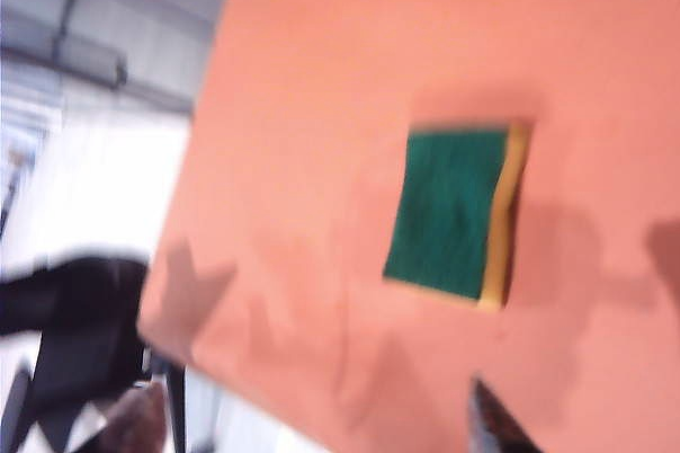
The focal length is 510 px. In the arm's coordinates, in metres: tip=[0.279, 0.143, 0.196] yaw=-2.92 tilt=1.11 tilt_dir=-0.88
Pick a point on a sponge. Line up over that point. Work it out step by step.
Sponge: pixel (453, 215)
Where the gripper would land: (645, 390)
Gap right in the picture ≈ -0.081 m
Gap up in the picture ≈ 0.093 m
Picture right, in the arm's axes = (cos(yaw), sin(yaw)) = (cos(-2.92), sin(-2.92)) = (-0.976, -0.220)
Picture up, in the arm's axes = (-sin(yaw), cos(yaw)) = (0.220, -0.976)
Move = gap right * picture right + gap up * picture up = -0.081 * (-0.976, -0.220) + 0.093 * (0.220, -0.976) = (0.100, -0.073) m
New position = tip + move = (0.279, 0.143) + (0.100, -0.073) = (0.379, 0.070) m
Distance to move = sqrt(0.100^2 + (-0.073)^2) = 0.124 m
Lined up before moving (within 0.02 m)? 0.124 >= 0.02, so no
